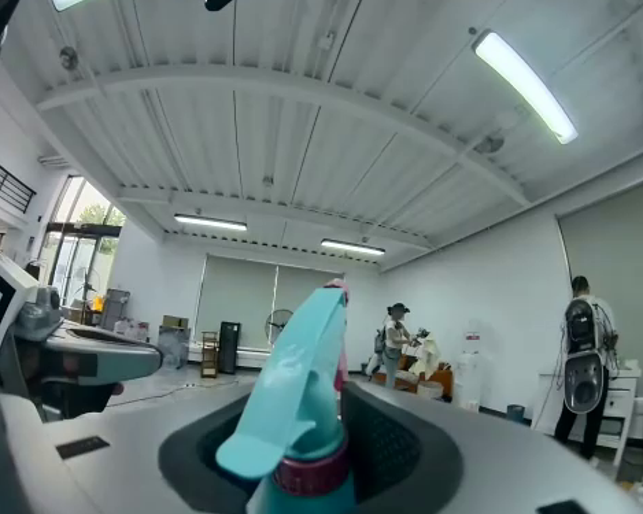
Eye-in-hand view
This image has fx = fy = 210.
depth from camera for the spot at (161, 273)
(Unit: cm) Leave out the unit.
392.5

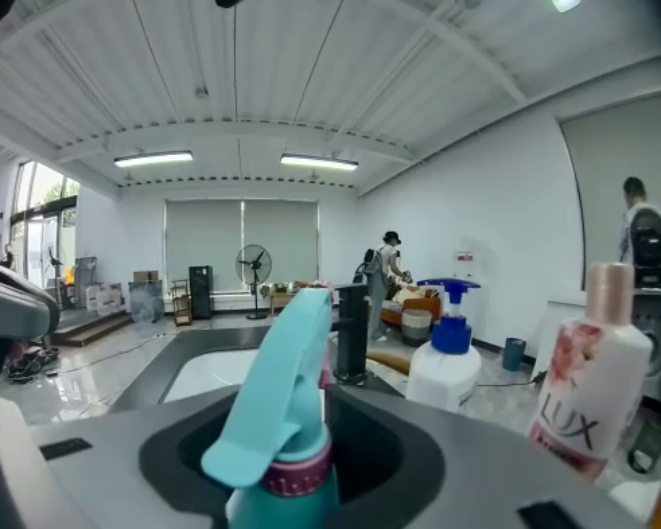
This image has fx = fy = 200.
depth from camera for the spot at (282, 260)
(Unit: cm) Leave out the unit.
433.7

